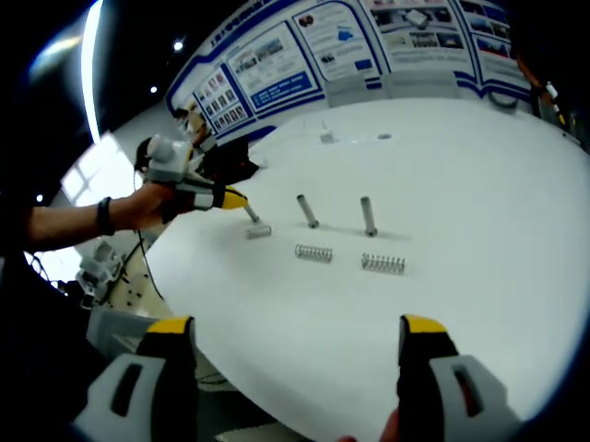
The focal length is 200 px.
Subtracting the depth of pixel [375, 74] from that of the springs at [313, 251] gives -113.7 centimetres.
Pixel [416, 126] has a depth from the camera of 42.8 centimetres.
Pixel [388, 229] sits 23.7 centimetres from the camera.
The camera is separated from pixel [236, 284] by 27.5 centimetres.
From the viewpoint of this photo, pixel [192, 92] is 255.1 centimetres away.
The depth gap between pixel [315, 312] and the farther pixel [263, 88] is 192.1 centimetres.
